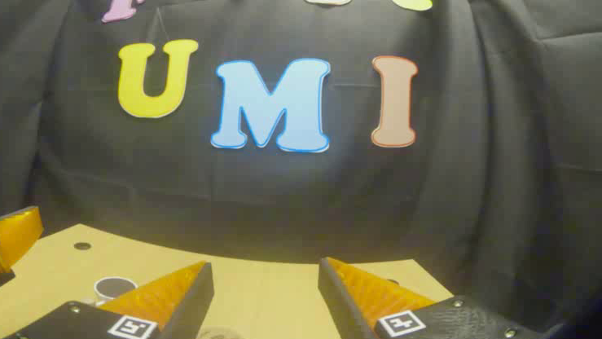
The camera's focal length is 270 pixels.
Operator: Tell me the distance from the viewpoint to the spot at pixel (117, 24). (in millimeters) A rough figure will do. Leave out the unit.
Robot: 690
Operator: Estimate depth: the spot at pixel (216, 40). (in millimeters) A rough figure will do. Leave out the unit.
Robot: 735
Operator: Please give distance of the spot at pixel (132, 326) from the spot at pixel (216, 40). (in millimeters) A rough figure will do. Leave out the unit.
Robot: 895
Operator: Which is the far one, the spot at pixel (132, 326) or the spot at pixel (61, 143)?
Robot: spot at pixel (61, 143)
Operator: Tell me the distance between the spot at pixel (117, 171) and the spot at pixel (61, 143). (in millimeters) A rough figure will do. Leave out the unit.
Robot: 329
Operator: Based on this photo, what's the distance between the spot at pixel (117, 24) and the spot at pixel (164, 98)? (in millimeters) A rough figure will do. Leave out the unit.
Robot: 467
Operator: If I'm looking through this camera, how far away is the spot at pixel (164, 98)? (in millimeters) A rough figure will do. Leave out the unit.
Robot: 748
